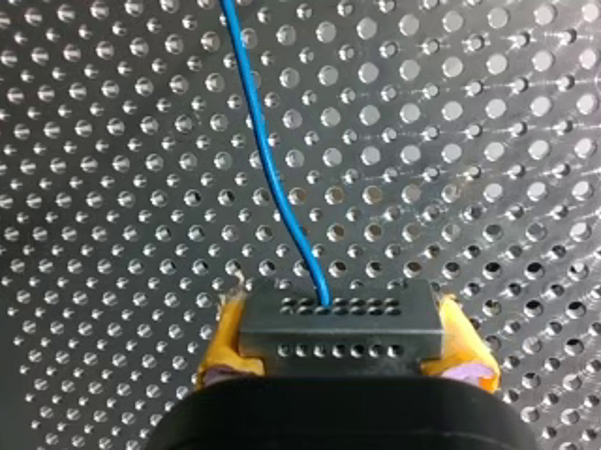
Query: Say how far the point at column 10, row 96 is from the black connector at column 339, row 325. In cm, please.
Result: approx. 28.8 centimetres
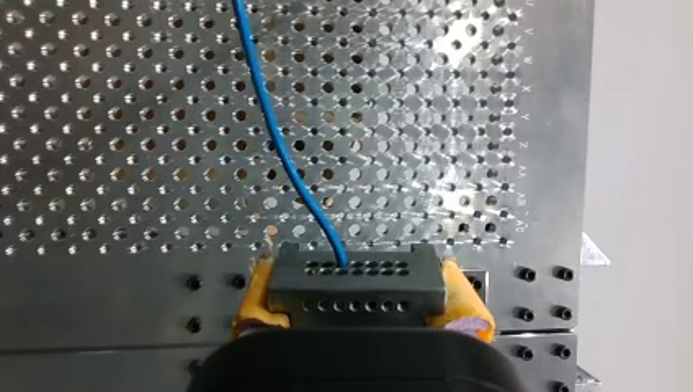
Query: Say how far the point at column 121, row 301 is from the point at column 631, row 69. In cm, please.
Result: approx. 41.9 centimetres
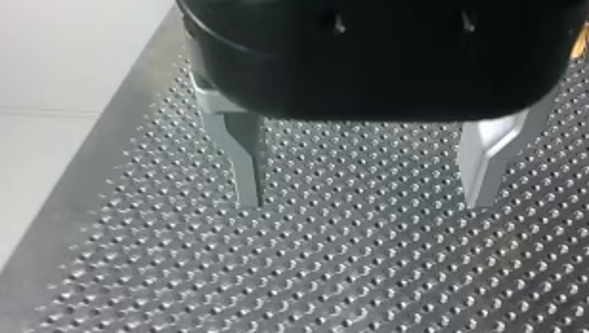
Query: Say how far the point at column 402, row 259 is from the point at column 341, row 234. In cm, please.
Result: approx. 5.6 centimetres
